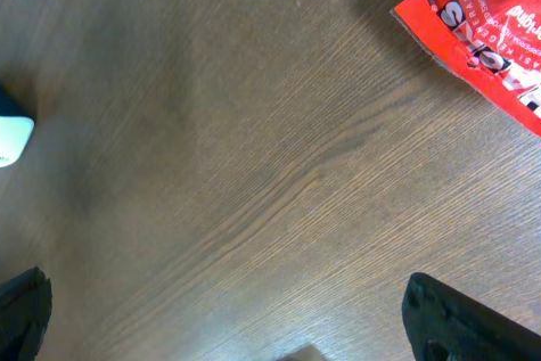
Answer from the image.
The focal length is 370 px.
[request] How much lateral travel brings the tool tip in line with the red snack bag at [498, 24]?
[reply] 15.4cm right
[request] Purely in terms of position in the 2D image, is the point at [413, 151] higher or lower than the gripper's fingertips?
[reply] higher
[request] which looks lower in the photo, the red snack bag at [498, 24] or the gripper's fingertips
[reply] the gripper's fingertips
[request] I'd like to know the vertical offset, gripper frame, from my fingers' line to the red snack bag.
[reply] 5.2cm up
